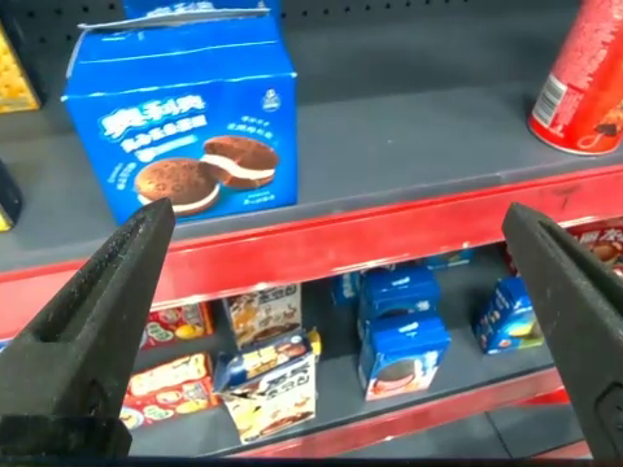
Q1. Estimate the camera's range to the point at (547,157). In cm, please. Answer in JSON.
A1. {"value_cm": 30.5}

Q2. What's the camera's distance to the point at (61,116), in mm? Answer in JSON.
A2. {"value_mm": 328}

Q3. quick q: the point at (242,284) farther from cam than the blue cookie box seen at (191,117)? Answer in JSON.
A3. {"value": true}

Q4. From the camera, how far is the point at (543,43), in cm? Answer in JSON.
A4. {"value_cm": 44.7}

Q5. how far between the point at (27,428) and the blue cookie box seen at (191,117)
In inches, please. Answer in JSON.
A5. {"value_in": 6.8}

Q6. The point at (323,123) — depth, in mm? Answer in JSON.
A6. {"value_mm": 328}

